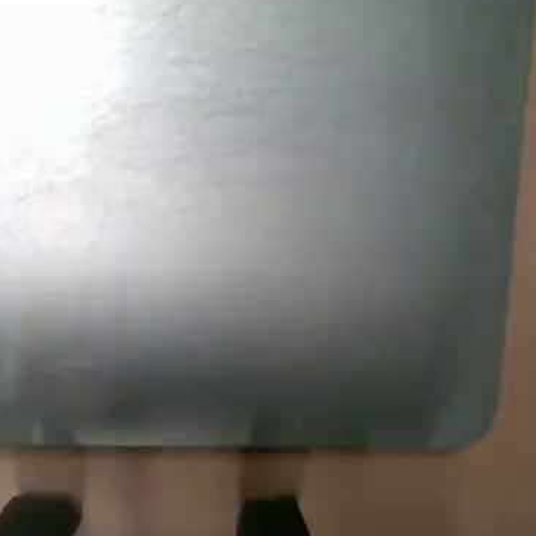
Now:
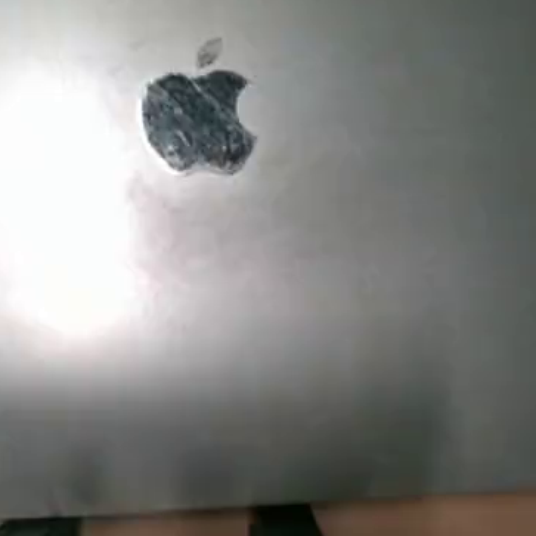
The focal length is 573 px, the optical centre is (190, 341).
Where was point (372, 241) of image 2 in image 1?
out of view
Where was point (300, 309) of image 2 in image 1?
out of view
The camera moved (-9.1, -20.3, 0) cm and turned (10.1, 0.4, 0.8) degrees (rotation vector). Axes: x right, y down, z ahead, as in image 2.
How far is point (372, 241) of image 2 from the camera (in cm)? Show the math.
In image 1: out of view, so can't triangulate
Depth by eye ≈ 13.9 cm
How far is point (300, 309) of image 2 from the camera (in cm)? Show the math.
In image 1: out of view, so can't triangulate
Depth by eye ≈ 13.9 cm
